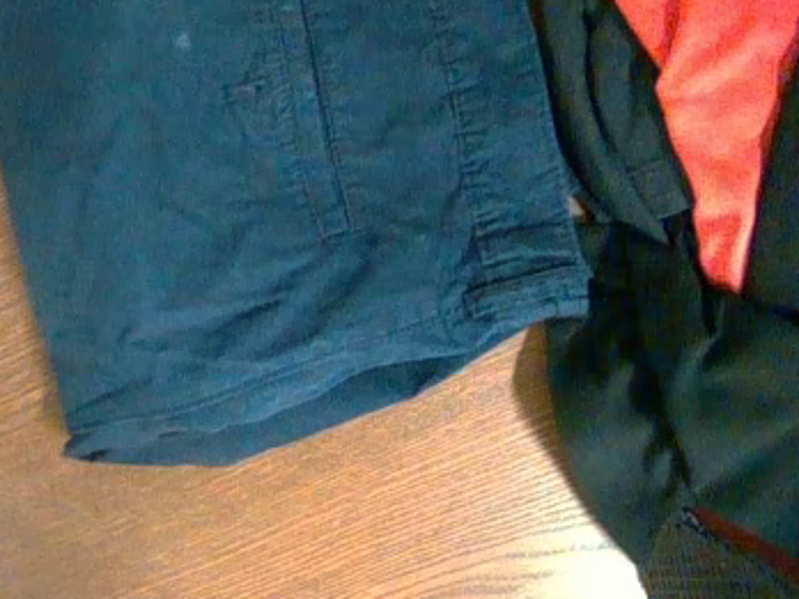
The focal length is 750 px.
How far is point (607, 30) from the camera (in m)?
0.32
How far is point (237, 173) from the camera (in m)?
0.31
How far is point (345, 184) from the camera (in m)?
0.32
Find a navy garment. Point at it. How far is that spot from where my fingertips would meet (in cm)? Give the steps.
Where the fingertips would meet: at (306, 544), depth ≈ 9.5 cm
Navy garment: at (260, 69), depth ≈ 31.2 cm
Ahead = object depth − fingertip depth = 31.2 − 9.5 = 21.7 cm
Right of the fingertips ≈ -2.0 cm
Down from the fingertips ≈ -11.9 cm
Distance = √(ahead² + right² + down²) = √(21.7² + (-2.0)² + (-11.9)²) = 24.8 cm
